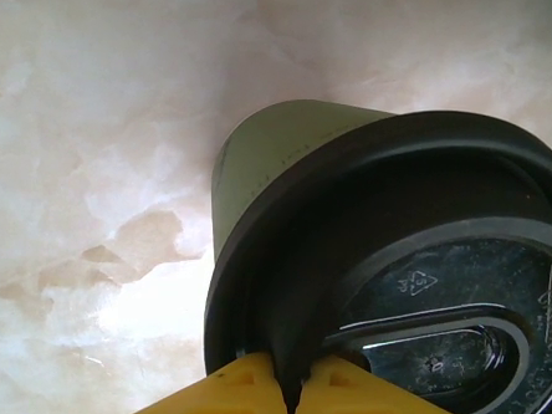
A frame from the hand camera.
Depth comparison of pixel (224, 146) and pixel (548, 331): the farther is pixel (224, 146).
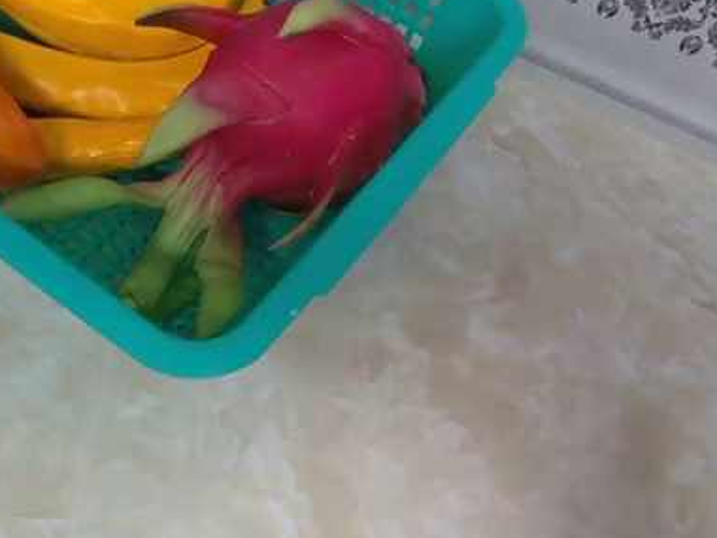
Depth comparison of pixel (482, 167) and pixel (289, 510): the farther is pixel (482, 167).
